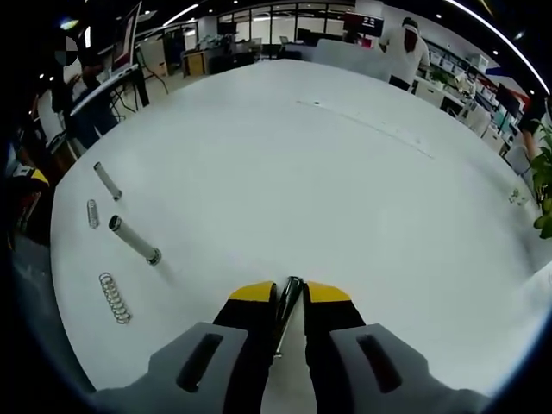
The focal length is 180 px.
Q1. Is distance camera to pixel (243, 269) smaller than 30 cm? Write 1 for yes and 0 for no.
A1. 1

